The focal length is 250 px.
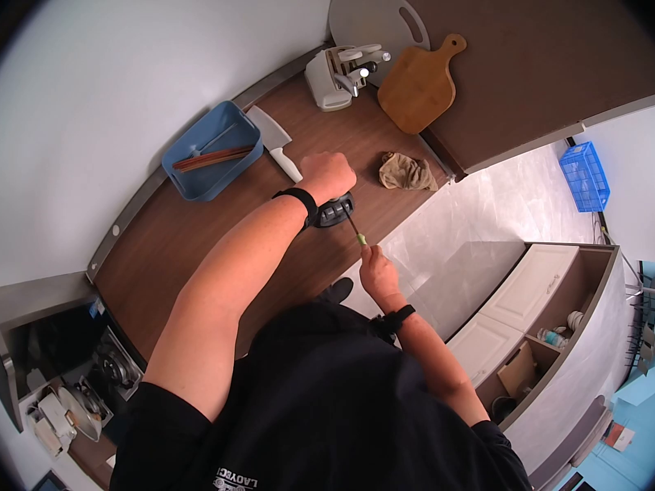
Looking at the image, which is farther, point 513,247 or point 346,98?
point 513,247

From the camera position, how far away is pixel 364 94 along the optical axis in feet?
2.083

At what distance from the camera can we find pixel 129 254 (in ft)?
1.949

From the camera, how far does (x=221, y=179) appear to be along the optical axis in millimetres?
555

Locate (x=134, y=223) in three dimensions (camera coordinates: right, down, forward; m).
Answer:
(-0.573, -0.075, 0.586)

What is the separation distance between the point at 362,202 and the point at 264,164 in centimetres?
27.5

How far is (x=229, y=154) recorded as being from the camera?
598 millimetres

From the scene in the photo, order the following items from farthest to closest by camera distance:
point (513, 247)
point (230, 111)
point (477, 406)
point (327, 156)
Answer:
point (513, 247)
point (230, 111)
point (327, 156)
point (477, 406)

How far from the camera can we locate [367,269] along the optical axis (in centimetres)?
51.8

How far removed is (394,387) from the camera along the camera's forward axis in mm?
256

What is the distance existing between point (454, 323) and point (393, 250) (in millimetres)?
663

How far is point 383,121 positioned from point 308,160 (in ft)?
1.161

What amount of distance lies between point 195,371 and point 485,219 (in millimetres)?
1792

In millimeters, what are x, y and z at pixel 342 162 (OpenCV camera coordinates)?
(25, -146, 425)

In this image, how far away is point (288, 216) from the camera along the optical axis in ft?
1.086

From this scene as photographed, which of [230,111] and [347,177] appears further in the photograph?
[230,111]

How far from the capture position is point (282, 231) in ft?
1.046

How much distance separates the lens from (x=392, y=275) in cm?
51.0

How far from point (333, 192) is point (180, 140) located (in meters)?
0.449

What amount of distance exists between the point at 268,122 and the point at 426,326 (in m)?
0.630

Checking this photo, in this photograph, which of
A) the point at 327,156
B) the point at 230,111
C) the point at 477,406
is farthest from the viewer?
the point at 230,111

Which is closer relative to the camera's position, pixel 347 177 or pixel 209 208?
pixel 347 177

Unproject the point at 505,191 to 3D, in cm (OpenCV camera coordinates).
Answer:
(128.9, -41.1, 147.4)
